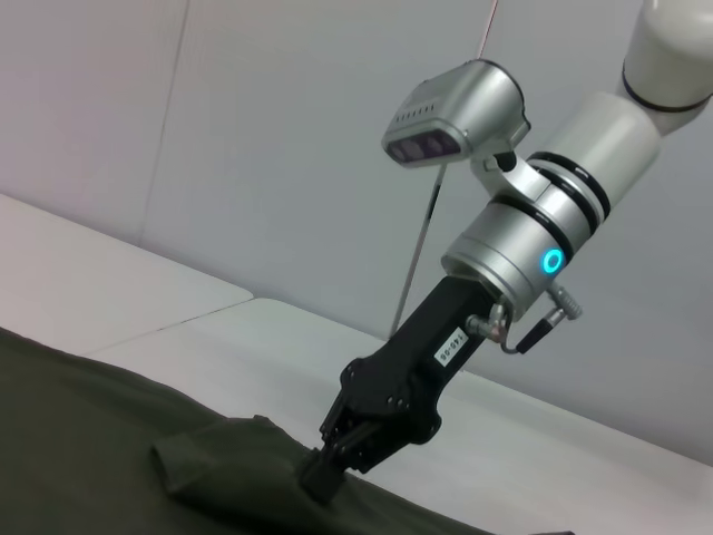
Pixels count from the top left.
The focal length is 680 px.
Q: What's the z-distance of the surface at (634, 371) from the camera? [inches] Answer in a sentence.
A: I'd estimate 30 inches.
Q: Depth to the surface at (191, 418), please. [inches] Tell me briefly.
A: Somewhere near 20 inches.
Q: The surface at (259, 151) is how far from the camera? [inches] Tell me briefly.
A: About 34 inches.
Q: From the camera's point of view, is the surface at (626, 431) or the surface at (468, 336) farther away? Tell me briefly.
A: Looks like the surface at (626, 431).
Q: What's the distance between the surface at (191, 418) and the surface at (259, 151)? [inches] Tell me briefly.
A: About 18 inches apart.
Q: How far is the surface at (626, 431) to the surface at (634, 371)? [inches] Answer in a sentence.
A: I'd say 3 inches.
